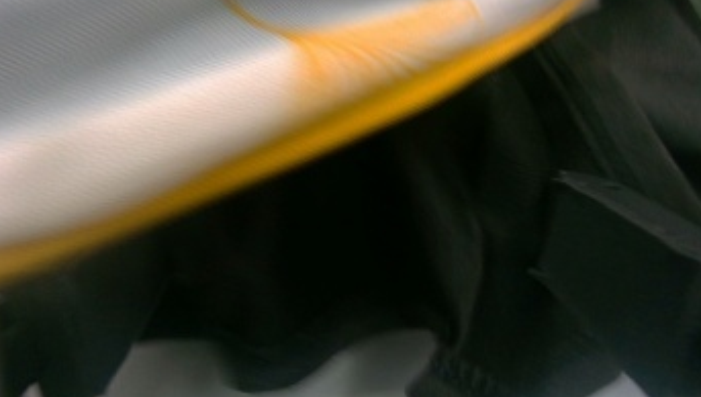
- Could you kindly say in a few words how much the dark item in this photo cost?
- Sorry, the photo can't show its price.
- I want to know how far the point located at <356, 234> is from the camera. Answer in inches.
- The point located at <356, 234> lies at roughly 6.5 in from the camera.
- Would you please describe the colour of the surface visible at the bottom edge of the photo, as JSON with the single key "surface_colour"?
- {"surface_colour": "light grey"}
- Determine whether pixel <395, 353> or pixel <575, 234> is closer to the camera.
- Pixel <395, 353> and pixel <575, 234> differ in depth, and the closer of them is pixel <575, 234>.
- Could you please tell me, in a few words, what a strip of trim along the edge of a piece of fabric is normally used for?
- Finishing or decorating the edge
